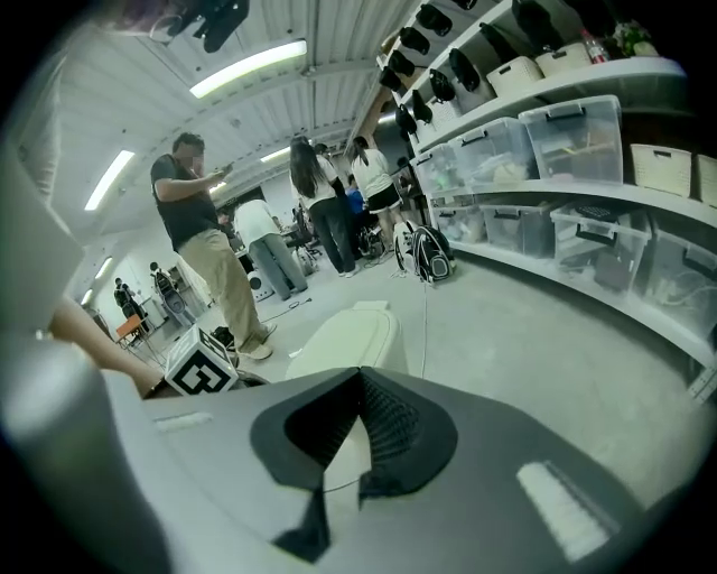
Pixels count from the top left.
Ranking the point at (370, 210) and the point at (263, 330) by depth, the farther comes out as the point at (370, 210).
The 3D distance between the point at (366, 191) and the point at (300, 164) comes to 0.83 metres.
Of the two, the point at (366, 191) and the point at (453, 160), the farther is the point at (366, 191).
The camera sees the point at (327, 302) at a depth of 1.50 metres.
